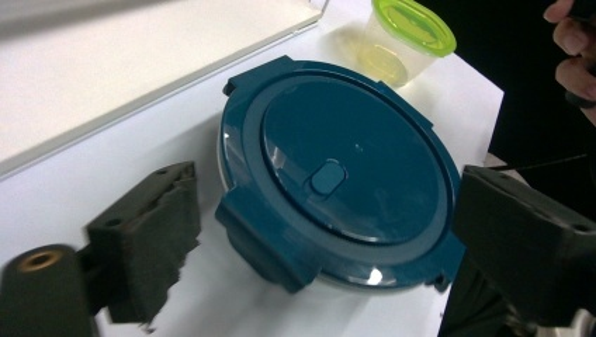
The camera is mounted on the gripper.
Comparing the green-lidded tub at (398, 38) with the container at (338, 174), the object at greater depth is the green-lidded tub.
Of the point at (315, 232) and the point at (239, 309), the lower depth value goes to the point at (315, 232).
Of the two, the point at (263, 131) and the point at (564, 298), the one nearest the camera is the point at (564, 298).
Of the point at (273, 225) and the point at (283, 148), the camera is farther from the point at (283, 148).
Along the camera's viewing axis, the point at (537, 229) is 7 cm out.
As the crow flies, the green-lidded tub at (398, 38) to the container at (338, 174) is 20 cm.
